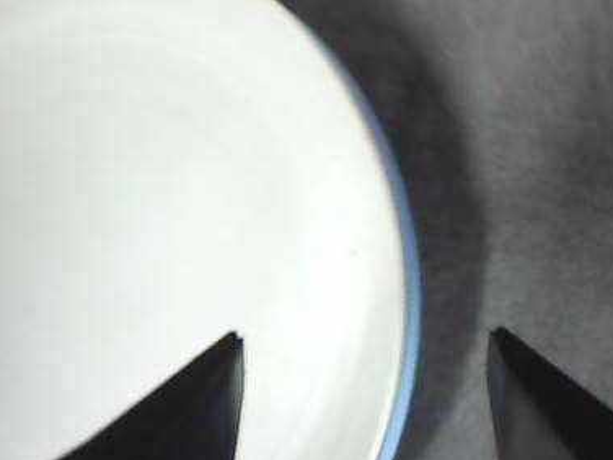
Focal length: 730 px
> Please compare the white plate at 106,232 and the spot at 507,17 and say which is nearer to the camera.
the spot at 507,17
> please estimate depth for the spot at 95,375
9.1 inches
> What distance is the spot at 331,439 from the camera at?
7.7 inches
